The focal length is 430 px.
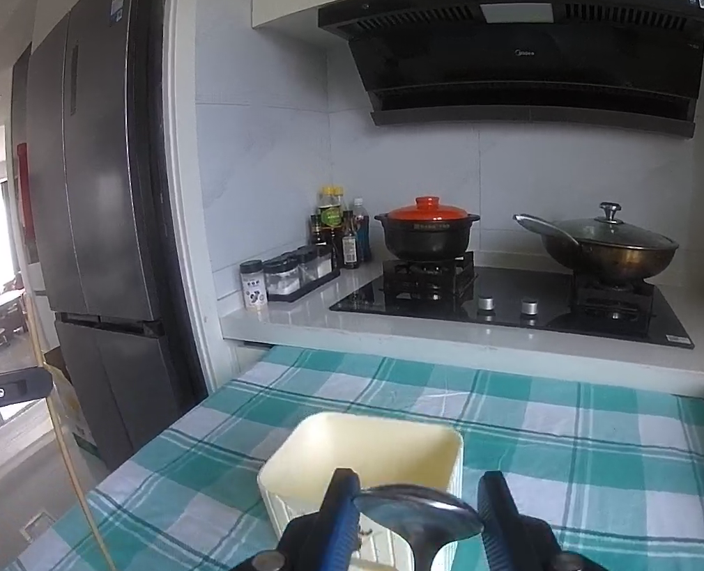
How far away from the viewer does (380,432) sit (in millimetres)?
403

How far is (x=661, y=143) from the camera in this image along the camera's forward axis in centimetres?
90.6

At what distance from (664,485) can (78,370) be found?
181.3cm

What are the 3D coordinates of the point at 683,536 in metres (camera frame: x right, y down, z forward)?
(0.352, 0.256, 0.295)

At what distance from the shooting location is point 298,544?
7.5 cm

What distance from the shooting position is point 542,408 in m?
0.582

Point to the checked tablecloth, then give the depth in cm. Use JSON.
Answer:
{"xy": [599, 443], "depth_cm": 48.1}

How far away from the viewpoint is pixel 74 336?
4.434 feet

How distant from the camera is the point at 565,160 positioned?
1.059 meters

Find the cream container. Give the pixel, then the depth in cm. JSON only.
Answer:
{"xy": [355, 450], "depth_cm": 41.4}

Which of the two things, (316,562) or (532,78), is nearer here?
(316,562)

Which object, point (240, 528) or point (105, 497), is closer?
point (240, 528)

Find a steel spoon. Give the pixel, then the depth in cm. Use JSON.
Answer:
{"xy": [421, 516], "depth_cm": 10.1}

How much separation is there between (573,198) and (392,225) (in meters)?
0.531

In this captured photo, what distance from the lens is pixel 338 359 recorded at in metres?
0.811

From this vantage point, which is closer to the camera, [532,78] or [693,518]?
[693,518]

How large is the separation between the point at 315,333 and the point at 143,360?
0.585 metres

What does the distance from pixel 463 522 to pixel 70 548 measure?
554 mm

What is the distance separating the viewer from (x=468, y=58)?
955 millimetres

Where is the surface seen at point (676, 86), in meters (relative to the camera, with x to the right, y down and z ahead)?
(0.737, -0.538, 0.737)
